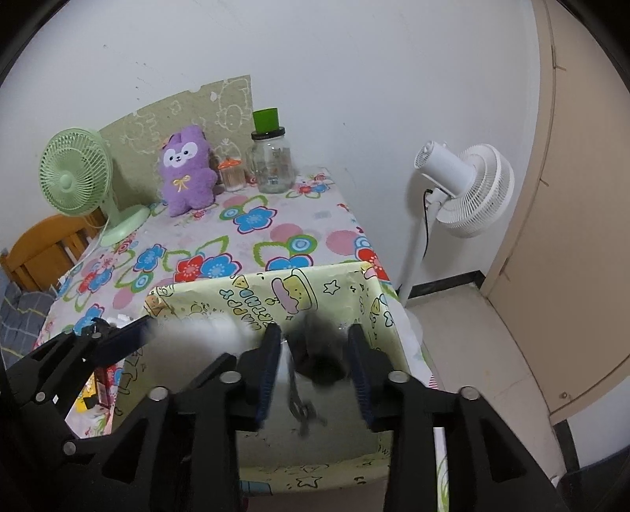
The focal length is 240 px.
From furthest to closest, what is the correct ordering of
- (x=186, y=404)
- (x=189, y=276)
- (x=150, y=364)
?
(x=189, y=276), (x=150, y=364), (x=186, y=404)

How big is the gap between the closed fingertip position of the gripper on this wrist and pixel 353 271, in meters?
0.078

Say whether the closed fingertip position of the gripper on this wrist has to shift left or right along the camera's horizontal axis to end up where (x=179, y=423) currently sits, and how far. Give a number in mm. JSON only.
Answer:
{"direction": "left", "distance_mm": 47}

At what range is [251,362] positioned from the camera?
0.303 ft

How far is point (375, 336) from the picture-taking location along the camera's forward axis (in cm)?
16.1

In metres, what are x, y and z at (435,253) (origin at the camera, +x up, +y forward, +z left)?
(0.074, 0.966, -0.533)

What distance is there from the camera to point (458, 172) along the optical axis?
0.500m

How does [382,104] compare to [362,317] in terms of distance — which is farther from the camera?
[382,104]

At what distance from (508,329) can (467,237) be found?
82.4cm

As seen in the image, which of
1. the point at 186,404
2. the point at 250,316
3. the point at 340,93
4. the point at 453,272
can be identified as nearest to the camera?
the point at 186,404

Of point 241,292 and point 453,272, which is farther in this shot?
point 453,272

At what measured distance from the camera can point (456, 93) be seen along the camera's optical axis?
0.500 m

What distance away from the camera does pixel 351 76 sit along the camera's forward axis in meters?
0.469

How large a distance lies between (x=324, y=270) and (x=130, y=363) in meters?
0.171

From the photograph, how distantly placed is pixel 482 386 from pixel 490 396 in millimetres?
66

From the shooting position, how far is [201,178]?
1.574 feet

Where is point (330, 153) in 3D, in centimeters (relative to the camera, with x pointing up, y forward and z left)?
(32.0, 61.4, -4.8)

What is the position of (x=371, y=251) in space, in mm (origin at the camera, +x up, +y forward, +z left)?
(28, 356, -87)

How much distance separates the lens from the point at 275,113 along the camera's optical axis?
0.410 meters

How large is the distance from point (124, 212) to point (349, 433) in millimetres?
721

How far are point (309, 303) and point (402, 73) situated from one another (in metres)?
0.667

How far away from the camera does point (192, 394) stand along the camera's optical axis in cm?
7.1

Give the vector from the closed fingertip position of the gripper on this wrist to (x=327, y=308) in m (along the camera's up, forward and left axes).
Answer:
(0.002, 0.083, -0.011)

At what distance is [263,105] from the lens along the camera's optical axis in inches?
19.56

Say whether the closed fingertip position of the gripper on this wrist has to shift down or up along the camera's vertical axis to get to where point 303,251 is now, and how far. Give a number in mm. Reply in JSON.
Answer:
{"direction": "up", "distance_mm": 64}

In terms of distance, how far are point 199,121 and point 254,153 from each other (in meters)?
0.209

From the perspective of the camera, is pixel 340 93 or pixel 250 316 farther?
pixel 340 93
